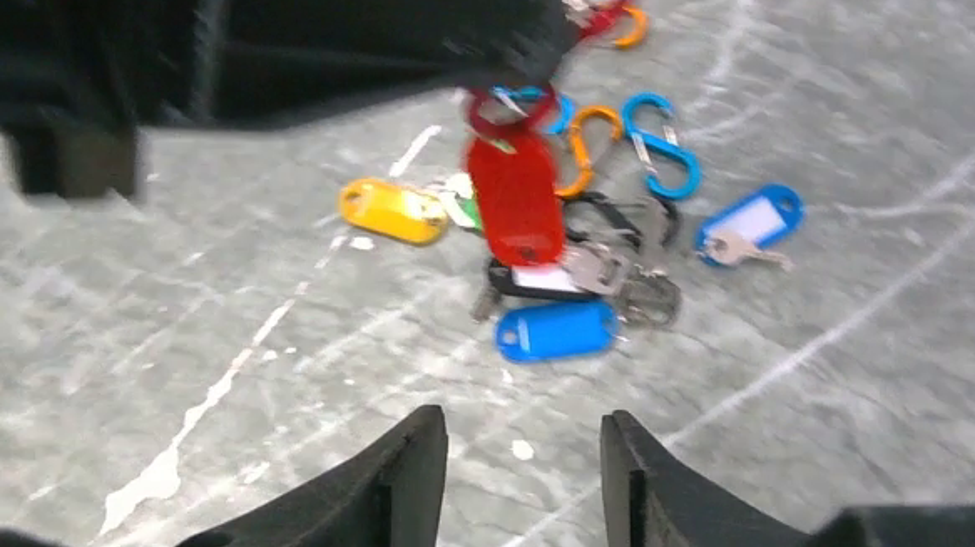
If a cursor moved straight across the picture from left to right, would it pass the blue key located at (559, 330) before the yellow key located at (403, 213)?
no

Supposing the image were spun a quarter turn twice, would the yellow key located at (403, 213) lie to the right or left of the blue key located at (559, 330)?
right

